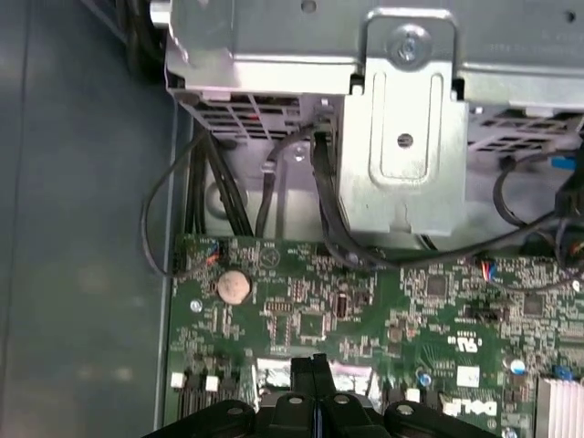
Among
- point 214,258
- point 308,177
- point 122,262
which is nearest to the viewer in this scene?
point 122,262

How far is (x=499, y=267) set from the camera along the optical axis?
217 mm

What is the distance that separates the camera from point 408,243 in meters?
0.23

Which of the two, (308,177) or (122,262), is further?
(308,177)

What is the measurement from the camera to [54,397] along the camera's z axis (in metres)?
0.12

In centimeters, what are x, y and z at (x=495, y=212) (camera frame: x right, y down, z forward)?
(13.2, -0.7, 23.0)

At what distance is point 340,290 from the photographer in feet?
0.69

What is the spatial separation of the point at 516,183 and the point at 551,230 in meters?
0.04

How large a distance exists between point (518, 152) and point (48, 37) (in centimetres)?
24.1

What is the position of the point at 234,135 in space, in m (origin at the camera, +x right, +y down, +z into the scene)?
(-0.034, -0.054, 0.223)

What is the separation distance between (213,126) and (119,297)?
0.341 ft

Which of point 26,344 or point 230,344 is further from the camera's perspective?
point 230,344

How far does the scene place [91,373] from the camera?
14.8 cm

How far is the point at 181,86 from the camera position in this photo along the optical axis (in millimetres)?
150

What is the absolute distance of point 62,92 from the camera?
4.78 inches

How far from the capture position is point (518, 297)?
0.22 metres

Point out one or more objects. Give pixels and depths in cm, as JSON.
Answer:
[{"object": "metal drive cage", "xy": [402, 119], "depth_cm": 14.0}, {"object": "coin battery", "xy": [233, 286], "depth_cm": 21.9}]

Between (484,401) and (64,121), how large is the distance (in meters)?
0.26
